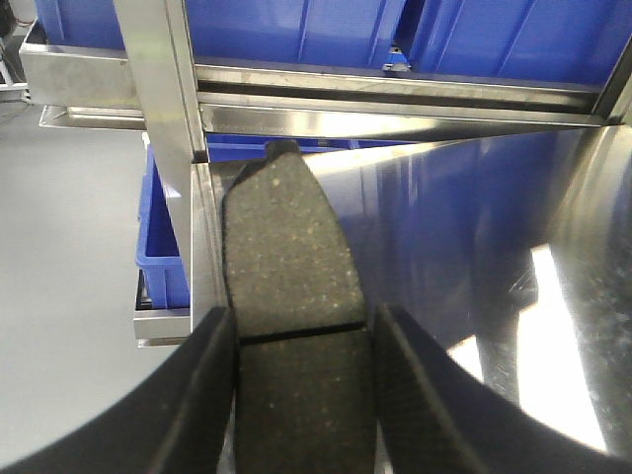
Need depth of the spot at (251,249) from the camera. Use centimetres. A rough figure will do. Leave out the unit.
12
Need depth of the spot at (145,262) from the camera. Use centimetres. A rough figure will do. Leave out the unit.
83
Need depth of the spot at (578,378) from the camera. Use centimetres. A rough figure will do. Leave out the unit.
41
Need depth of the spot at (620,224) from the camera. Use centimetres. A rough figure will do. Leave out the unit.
54
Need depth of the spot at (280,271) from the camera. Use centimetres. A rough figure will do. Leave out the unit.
11
